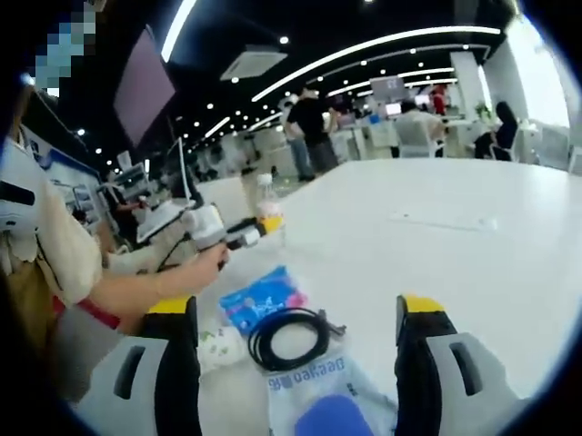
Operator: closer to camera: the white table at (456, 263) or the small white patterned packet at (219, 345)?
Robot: Looks like the small white patterned packet.
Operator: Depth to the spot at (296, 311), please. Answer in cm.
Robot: It's roughly 26.3 cm from the lens.
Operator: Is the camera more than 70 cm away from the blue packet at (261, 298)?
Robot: no
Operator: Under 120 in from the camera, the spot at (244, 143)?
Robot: no
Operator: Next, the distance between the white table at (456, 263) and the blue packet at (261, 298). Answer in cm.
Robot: The distance is about 32.9 cm.
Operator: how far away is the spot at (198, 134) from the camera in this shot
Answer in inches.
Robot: Estimated at 175.9 in.
